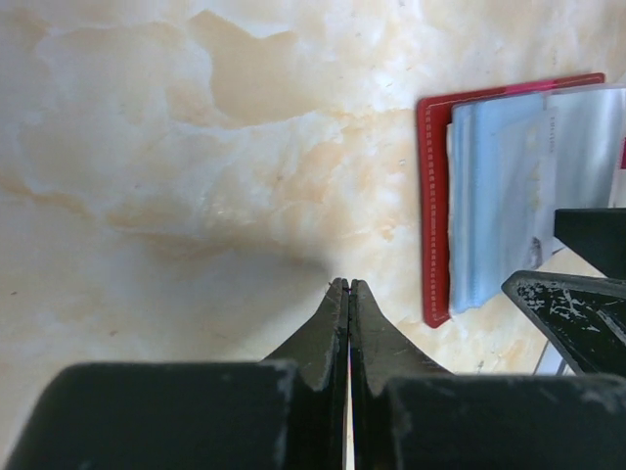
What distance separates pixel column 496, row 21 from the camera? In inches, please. 7.1 in
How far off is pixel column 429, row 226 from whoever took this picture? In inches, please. 7.1 in
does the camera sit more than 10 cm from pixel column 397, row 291 yes
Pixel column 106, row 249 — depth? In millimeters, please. 113 mm
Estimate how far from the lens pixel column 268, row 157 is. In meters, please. 0.133 m
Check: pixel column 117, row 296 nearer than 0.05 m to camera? no
